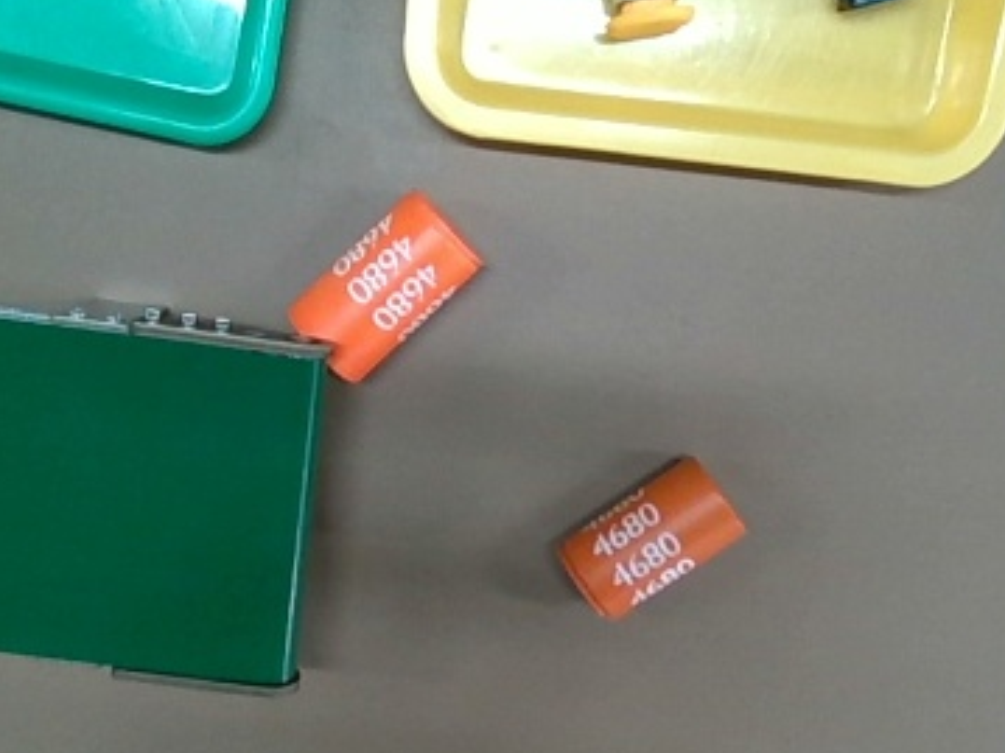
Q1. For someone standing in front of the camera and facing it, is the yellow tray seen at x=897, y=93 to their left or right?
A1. left

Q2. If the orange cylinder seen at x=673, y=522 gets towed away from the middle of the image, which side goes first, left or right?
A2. right

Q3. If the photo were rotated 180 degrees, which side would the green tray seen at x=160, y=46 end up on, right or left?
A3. right

